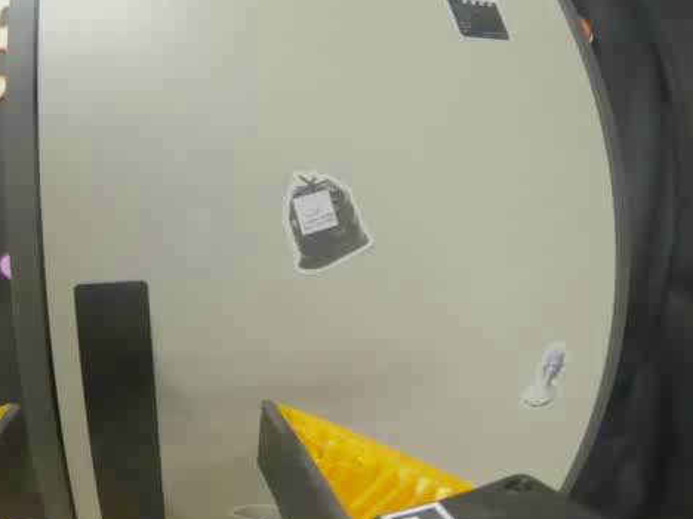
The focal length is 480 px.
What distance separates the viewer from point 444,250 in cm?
20.9

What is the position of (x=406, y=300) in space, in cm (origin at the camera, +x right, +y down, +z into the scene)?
(2.6, 2.0, 20.5)

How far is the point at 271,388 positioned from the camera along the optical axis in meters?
0.192

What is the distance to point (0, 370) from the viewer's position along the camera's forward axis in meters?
0.585

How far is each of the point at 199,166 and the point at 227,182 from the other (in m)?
0.014

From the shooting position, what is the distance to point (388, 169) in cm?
20.0

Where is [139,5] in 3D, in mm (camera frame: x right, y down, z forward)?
(-81, -130, 172)

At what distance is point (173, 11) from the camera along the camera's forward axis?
0.177m

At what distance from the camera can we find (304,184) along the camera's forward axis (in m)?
0.192

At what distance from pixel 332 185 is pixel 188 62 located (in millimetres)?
84

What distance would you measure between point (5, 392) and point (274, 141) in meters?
0.687

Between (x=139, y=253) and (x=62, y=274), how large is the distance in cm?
3.3

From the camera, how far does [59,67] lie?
6.40 inches

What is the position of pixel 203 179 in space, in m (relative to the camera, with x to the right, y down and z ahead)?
(-0.056, -0.036, 0.183)

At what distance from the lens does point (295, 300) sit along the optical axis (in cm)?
19.3

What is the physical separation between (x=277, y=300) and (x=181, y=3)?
0.154 metres

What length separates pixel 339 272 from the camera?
0.197 meters

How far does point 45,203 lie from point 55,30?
3.61 inches
